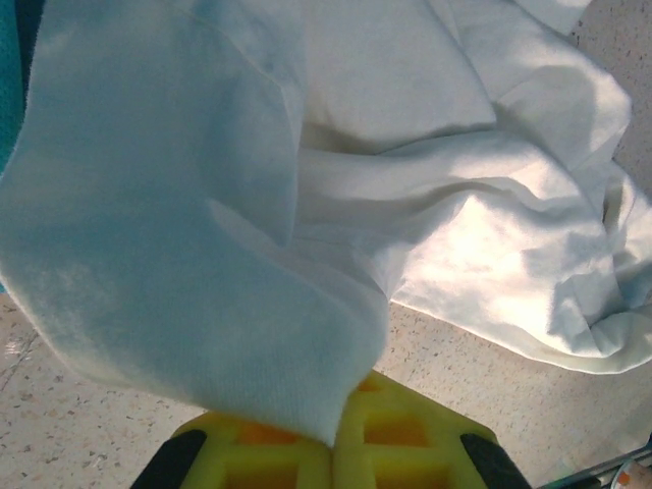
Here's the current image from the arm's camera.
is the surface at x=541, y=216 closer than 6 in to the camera No.
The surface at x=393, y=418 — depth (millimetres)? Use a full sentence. The depth of the surface at x=393, y=418 is 70 mm.
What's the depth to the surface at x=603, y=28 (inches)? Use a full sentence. The surface at x=603, y=28 appears at a camera distance of 11.5 in.
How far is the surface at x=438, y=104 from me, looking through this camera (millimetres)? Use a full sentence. The surface at x=438, y=104 lies at roughly 207 mm from the camera.
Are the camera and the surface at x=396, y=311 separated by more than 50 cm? No.
